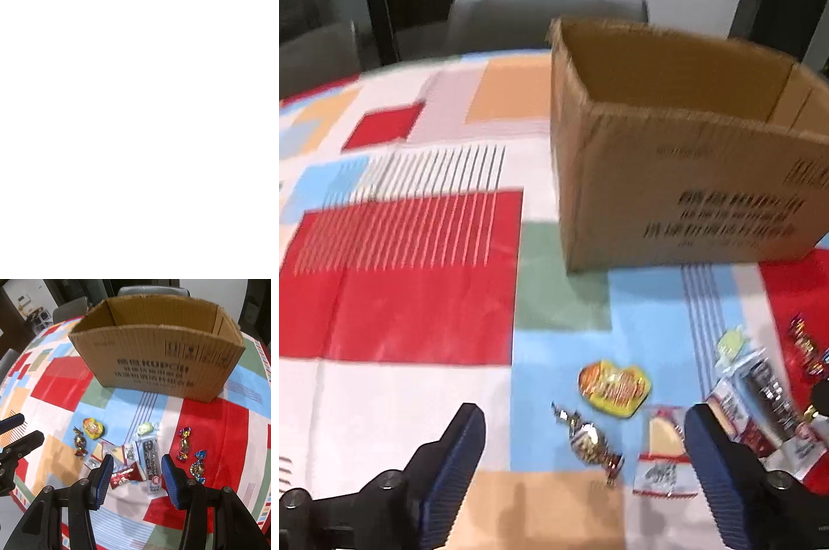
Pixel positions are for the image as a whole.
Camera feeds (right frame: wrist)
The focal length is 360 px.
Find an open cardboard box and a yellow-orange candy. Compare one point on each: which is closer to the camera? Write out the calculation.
Open cardboard box: pixel (706, 182), depth ≈ 19.8 cm
Yellow-orange candy: pixel (615, 387), depth ≈ 22.9 cm
Comparison: 19.8 < 22.9
Closer: open cardboard box
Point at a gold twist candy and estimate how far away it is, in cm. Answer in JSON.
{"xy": [589, 443], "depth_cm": 21.6}
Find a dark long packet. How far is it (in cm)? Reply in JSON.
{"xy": [770, 393], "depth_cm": 23.4}
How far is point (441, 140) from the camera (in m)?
0.354
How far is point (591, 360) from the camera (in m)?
0.252
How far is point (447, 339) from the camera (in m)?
0.250
